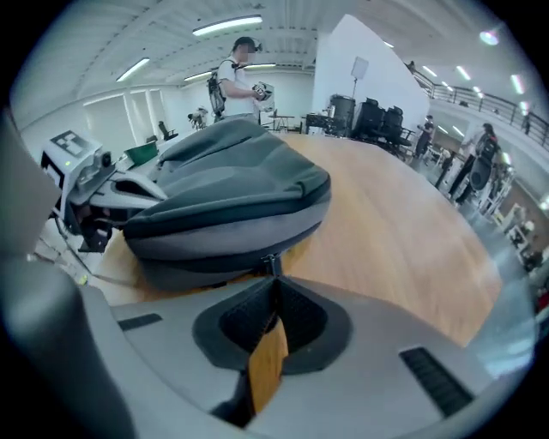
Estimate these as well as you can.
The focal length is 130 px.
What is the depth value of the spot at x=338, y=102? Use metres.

About 2.224 metres from the camera.

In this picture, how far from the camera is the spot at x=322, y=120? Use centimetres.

Maybe 137.8 centimetres.

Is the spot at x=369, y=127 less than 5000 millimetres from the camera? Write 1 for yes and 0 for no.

1

